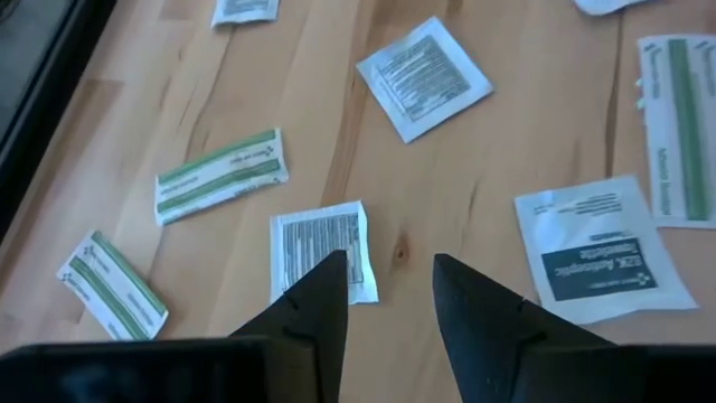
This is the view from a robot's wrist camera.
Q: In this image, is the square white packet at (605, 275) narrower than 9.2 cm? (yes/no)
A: yes
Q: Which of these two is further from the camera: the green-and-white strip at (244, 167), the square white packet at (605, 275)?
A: the green-and-white strip
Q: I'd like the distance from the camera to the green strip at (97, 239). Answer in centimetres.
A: 22.6 cm
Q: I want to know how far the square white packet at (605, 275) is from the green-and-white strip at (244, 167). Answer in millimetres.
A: 185 mm
